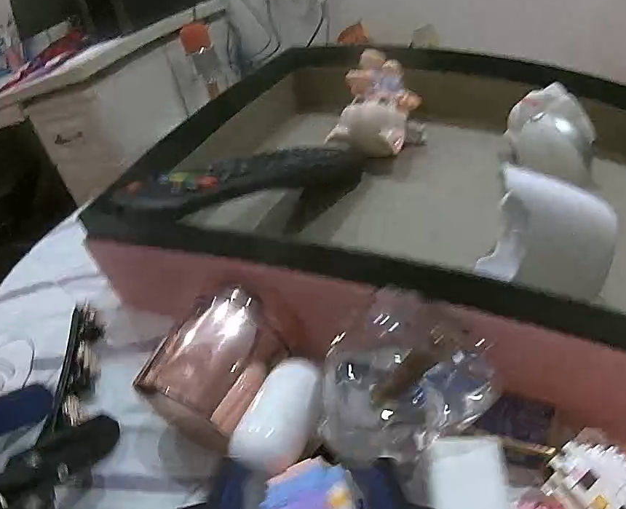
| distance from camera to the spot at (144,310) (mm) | 215 |
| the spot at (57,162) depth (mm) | 1070 |
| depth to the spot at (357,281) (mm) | 141 |
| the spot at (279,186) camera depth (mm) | 210 |
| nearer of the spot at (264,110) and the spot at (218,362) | spot at (218,362) |
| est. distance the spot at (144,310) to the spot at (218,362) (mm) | 89 |
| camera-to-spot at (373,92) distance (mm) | 273 |
